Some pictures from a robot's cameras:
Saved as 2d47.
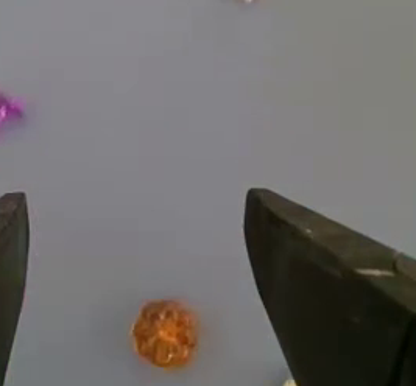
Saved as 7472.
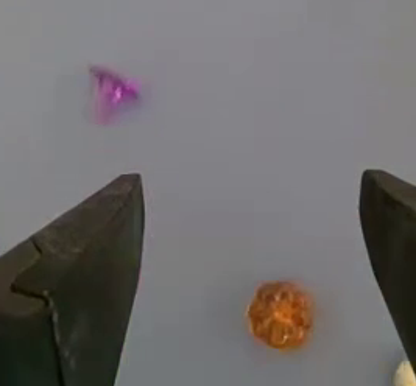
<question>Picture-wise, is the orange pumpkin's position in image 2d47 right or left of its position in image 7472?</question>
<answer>left</answer>
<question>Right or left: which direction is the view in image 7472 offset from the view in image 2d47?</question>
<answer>left</answer>
